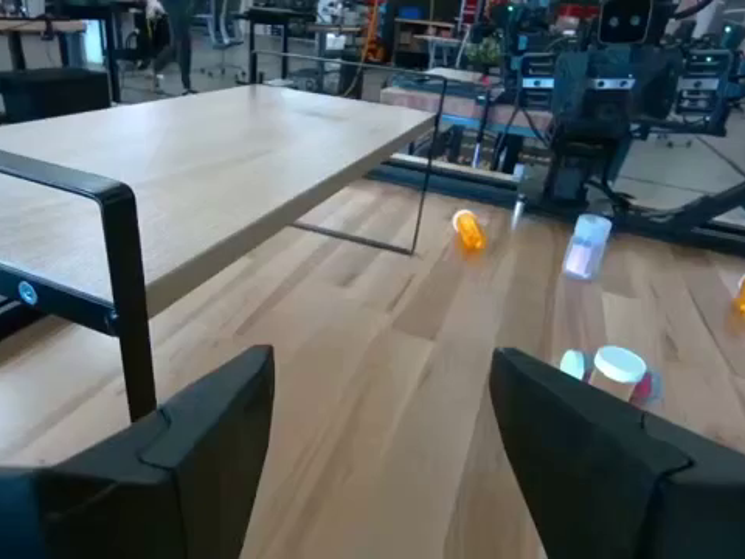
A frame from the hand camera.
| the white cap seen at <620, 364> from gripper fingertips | 9 inches |
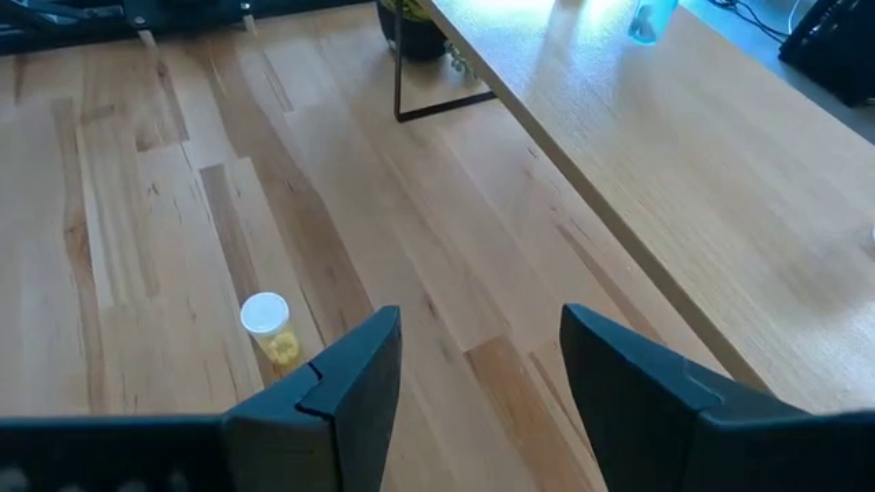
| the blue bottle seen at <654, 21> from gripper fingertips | 11 inches |
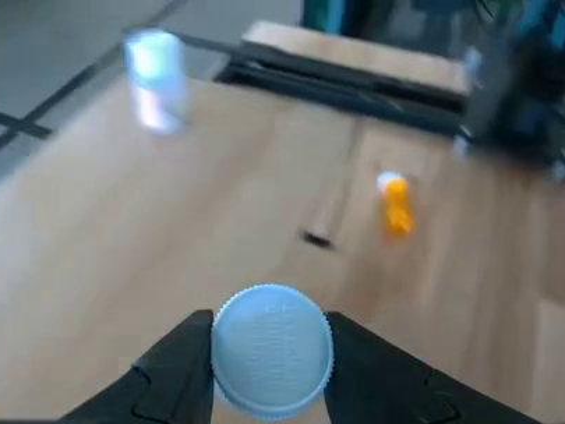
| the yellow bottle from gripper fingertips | 16 inches |
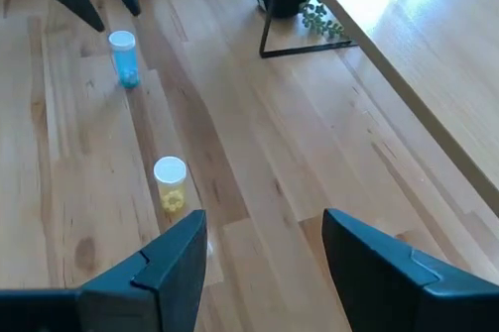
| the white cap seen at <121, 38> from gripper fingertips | 12 inches |
